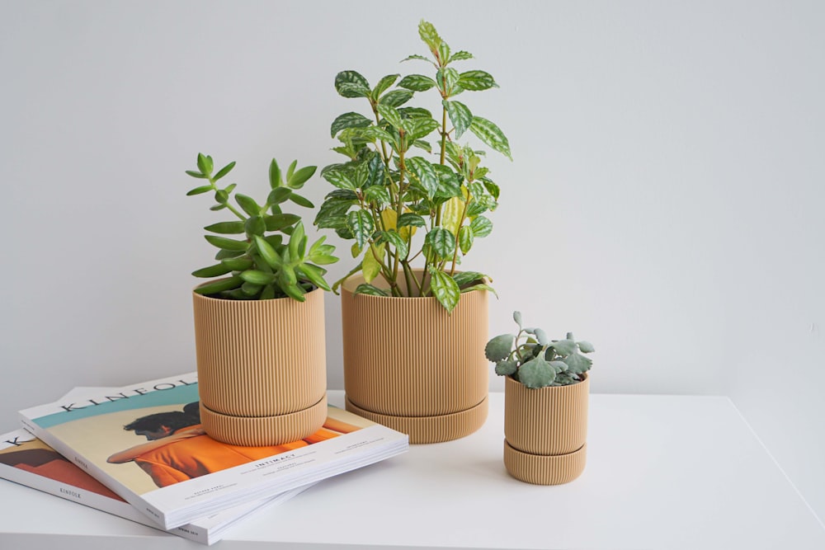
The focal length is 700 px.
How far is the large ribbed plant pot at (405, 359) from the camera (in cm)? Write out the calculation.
Opposite edges: (414, 297), (414, 444)
Real size ≈ 18.9 cm
Size in pixels = 444 - 297 = 147 px
Depth = focal length * real size / size in pixels = 700 * 18.9 / 147 = 90.0 cm
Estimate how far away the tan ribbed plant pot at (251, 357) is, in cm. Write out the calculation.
Opposite edges: (259, 300), (259, 446)
Real size ≈ 17.0 cm
Size in pixels = 446 - 300 = 146 px
Depth = focal length * real size / size in pixels = 700 * 17.0 / 146 = 81.5 cm
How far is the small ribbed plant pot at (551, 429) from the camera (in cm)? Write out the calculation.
Opposite edges: (547, 386), (547, 486)
Real size ≈ 11.2 cm
Size in pixels = 486 - 386 = 100 px
Depth = focal length * real size / size in pixels = 700 * 11.2 / 100 = 78.4 cm
